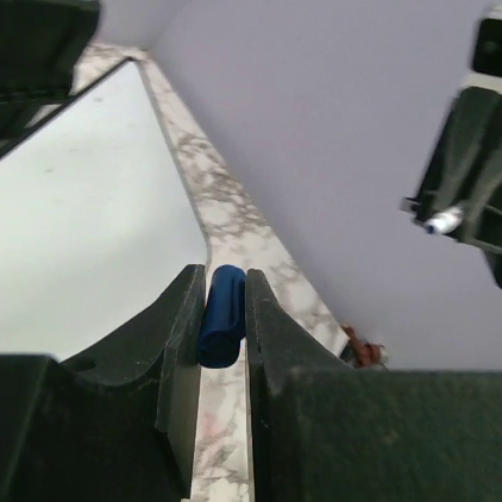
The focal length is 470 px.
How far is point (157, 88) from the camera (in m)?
0.913
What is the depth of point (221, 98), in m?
0.946
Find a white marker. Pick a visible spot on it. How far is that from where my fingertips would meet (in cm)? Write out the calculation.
Where the fingertips would meet: at (219, 281), depth ≈ 14.9 cm
White marker: at (444, 223), depth ≈ 24.4 cm
Forward = object depth - fingertip depth = 24.4 - 14.9 = 9.5 cm
Right of the fingertips ≈ 11.4 cm
Down from the fingertips ≈ -1.8 cm
Straight-line distance = sqrt(forward^2 + right^2 + down^2) = sqrt(9.5^2 + 11.4^2 + (-1.8)^2) = 14.9 cm
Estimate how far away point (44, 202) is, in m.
0.357
